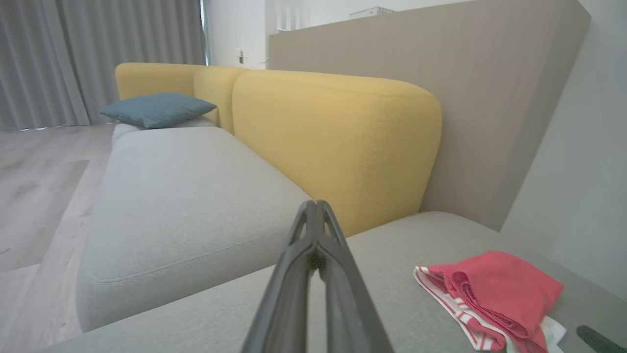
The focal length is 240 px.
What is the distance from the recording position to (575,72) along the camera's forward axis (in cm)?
51.4

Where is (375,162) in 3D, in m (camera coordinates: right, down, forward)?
(0.152, -0.062, 0.589)

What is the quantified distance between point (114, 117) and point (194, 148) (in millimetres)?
812

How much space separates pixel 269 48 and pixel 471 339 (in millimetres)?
1770

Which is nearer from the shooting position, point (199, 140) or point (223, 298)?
point (223, 298)

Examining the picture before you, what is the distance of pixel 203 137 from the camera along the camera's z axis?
3.795 ft

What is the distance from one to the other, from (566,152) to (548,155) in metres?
0.035

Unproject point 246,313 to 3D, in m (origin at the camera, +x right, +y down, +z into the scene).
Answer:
(-0.094, 0.174, 0.328)

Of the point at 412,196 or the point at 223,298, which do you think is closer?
the point at 223,298

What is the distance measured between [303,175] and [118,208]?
20.23 inches

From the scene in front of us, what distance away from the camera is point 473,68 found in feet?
2.048

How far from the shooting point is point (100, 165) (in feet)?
5.379

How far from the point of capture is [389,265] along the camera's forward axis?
0.430m

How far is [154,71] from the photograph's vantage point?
2154 millimetres

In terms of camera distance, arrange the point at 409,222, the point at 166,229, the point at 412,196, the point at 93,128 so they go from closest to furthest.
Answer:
the point at 166,229, the point at 409,222, the point at 412,196, the point at 93,128

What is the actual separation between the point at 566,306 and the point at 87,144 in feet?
9.798

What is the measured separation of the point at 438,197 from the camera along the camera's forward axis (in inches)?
30.07

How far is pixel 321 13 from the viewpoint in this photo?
1.391 m

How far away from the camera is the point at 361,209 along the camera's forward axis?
64.7 cm

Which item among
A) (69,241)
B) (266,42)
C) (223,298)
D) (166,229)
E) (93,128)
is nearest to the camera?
(223,298)

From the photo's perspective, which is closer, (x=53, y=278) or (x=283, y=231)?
(x=283, y=231)

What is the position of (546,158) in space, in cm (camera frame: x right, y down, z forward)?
(58.4, -7.4, 58.0)

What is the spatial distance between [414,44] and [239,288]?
33.11 inches
